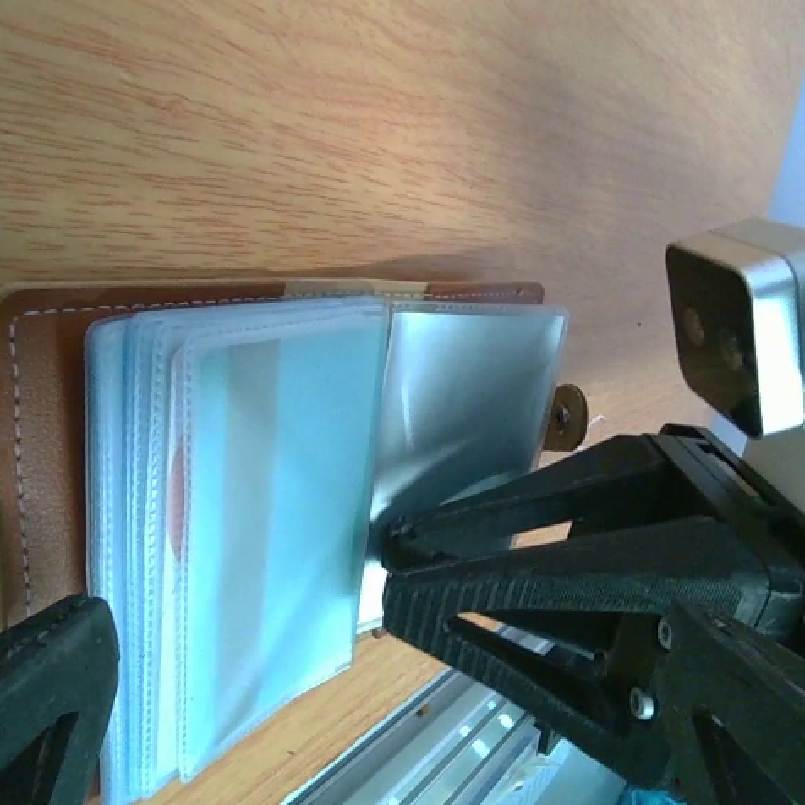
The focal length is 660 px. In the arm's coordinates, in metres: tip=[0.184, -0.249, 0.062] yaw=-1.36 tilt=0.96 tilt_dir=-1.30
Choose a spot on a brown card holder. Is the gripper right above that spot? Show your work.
Brown card holder: at (32, 325)
Where the gripper would land: (205, 542)
Offset right in the image ≈ -0.015 m
Offset up in the image ≈ 0.041 m
Image right, in the arm's axes = (cos(yaw), sin(yaw)) = (cos(-1.36), sin(-1.36)) = (0.209, -0.978)
Image up, in the arm's axes = (-sin(yaw), cos(yaw)) = (0.978, 0.209)
Move = offset right × image right + offset up × image up = -0.015 × (0.209, -0.978) + 0.041 × (0.978, 0.209) = (0.037, 0.023) m
Target = tip + move = (0.184, -0.249) + (0.037, 0.023) = (0.221, -0.226) m
Distance to move = √(0.037² + 0.023²) = 0.044 m
Lined up (within 0.02 m)? 0.044 ≥ 0.02, so no
